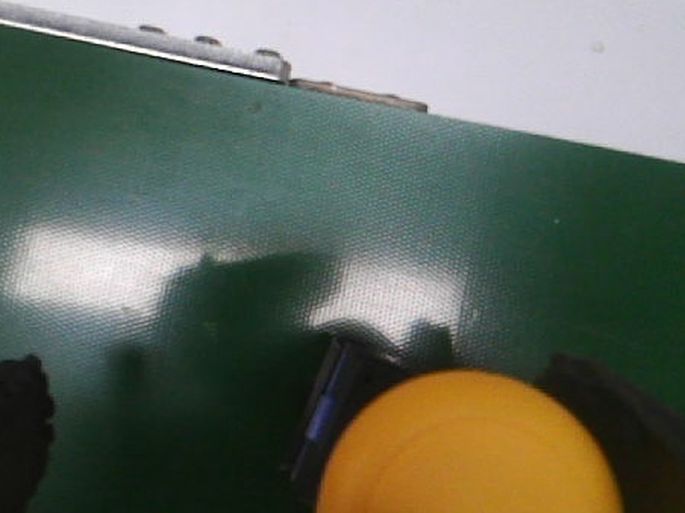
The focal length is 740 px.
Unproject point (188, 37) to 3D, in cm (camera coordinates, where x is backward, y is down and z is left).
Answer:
(-23.7, -7.1, 5.0)

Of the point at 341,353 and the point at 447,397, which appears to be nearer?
the point at 447,397

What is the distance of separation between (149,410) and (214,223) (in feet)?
0.145

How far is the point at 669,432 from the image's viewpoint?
89 mm

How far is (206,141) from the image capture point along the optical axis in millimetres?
167

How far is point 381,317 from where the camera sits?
0.556ft

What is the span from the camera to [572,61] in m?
0.249

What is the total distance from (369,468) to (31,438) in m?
0.047

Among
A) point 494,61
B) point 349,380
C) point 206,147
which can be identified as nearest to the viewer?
point 349,380

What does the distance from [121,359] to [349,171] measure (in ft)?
0.218

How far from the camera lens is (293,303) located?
16.7cm

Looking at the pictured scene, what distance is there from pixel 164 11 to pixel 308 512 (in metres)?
0.161

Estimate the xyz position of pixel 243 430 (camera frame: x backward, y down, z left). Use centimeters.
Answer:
(-16.5, 3.9, 2.2)

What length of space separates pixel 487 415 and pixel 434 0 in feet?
0.594

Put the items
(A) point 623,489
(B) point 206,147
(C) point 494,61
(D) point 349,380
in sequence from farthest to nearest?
(C) point 494,61 → (B) point 206,147 → (D) point 349,380 → (A) point 623,489

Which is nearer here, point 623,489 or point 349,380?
point 623,489

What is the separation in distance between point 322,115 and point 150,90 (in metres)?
0.039

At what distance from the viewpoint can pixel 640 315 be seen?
17.4 cm

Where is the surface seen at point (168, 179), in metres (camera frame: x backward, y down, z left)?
(-0.166, -0.018, 0.039)

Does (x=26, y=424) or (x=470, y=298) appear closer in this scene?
(x=26, y=424)

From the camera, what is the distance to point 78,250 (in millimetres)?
164

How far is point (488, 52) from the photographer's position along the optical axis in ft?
0.808

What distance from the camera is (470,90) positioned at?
0.245 m
